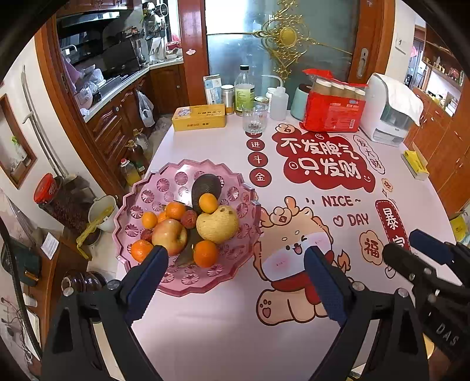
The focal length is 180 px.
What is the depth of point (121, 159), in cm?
125.7
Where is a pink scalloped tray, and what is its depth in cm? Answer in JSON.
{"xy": [176, 178], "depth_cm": 38.0}
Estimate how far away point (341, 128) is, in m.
0.564
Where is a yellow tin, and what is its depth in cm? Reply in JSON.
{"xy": [199, 117], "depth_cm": 54.2}
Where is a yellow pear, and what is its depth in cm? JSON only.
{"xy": [217, 224], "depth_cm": 27.8}
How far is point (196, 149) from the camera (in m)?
0.510
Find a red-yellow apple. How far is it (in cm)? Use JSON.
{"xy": [169, 237], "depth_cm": 27.7}
